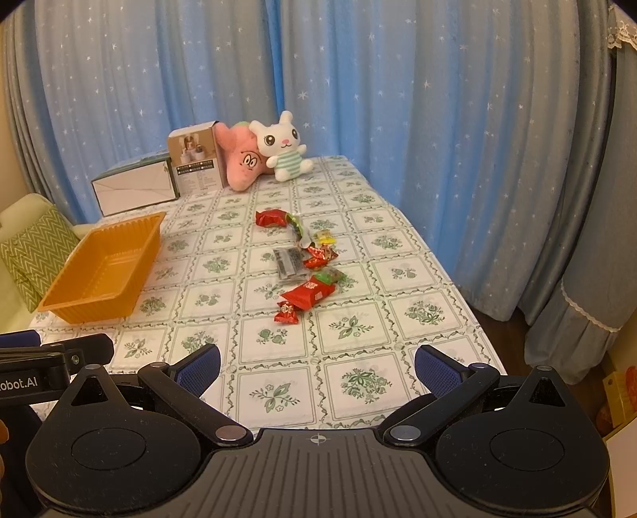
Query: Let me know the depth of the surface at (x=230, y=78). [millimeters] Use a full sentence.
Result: From where the picture was taken, the surface at (x=230, y=78) is about 814 millimeters away.
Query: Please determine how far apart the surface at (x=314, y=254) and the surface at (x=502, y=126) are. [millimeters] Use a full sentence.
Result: From the surface at (x=314, y=254) to the surface at (x=502, y=126) it is 901 millimeters.
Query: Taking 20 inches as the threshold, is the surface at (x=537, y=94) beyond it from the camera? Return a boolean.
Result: true
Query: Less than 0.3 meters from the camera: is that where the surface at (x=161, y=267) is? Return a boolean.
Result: false
